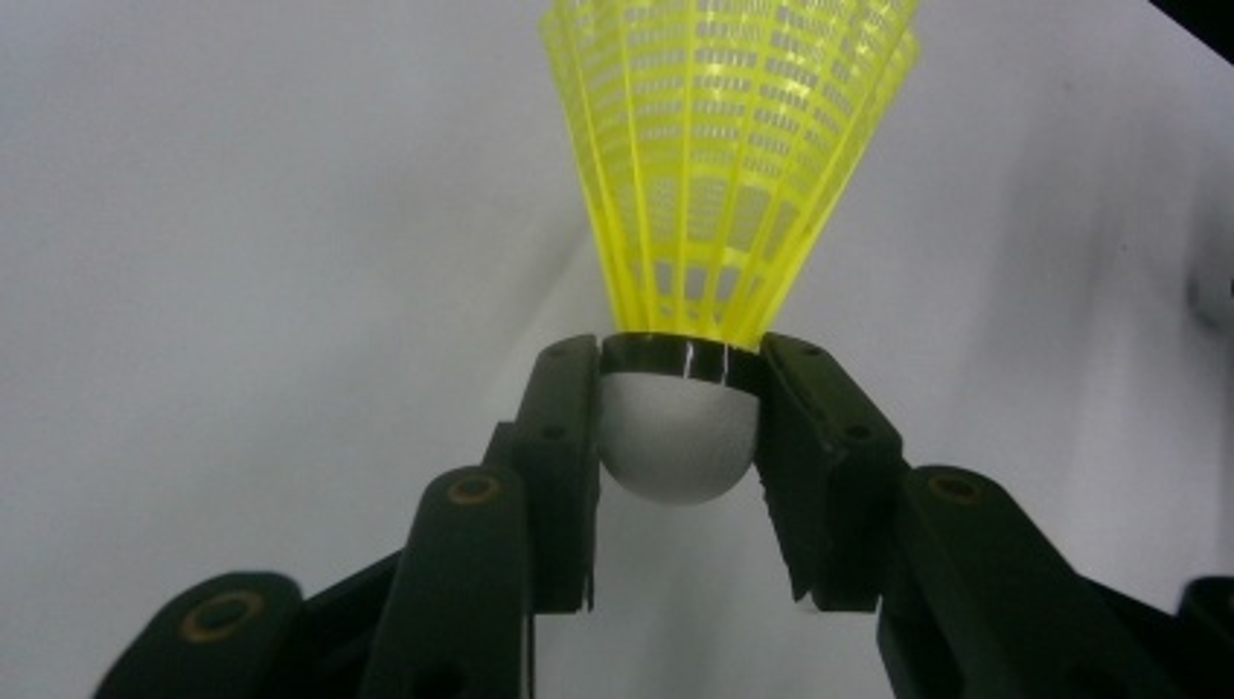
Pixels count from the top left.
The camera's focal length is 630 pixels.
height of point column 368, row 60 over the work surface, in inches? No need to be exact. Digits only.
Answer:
0
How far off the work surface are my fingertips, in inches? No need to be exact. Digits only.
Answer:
2
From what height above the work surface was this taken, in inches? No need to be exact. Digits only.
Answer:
6
